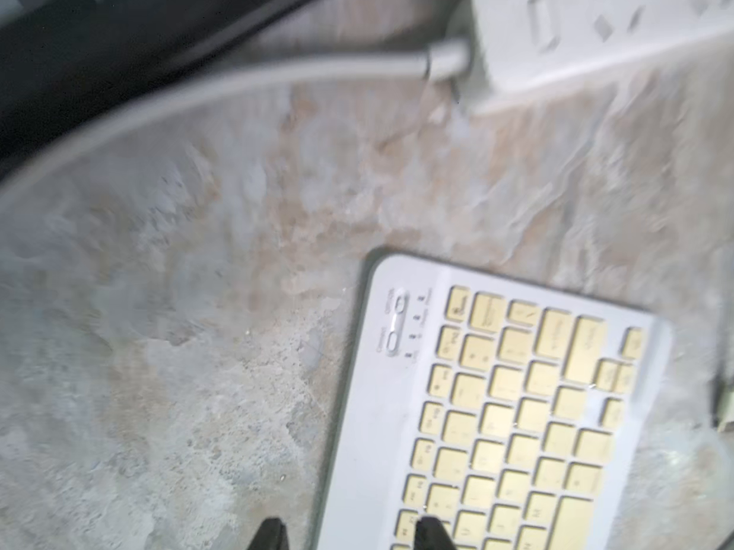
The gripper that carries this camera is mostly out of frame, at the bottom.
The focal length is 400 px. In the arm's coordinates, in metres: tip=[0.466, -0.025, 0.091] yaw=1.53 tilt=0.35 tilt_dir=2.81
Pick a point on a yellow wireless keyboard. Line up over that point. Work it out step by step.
Yellow wireless keyboard: at (513, 442)
Going straight down, the gripper lands at: (328, 399)
Offset right in the image ≈ 0.092 m
Offset up in the image ≈ -0.026 m
Image right, in the arm's axes = (cos(yaw), sin(yaw)) = (cos(1.53), sin(1.53)) = (0.041, 0.999)
Image up, in the arm's axes = (-sin(yaw), cos(yaw)) = (-0.999, 0.041)
Move = offset right × image right + offset up × image up = 0.092 × (0.041, 0.999) + (-0.026) × (-0.999, 0.041) = (0.030, 0.091) m
New position = tip + move = (0.466, -0.025) + (0.030, 0.091) = (0.496, 0.066) m
Length of the move = √(0.030² + 0.091²) = 0.096 m
Lined up before moving (within 0.02 m)? 0.096 ≥ 0.02, so no
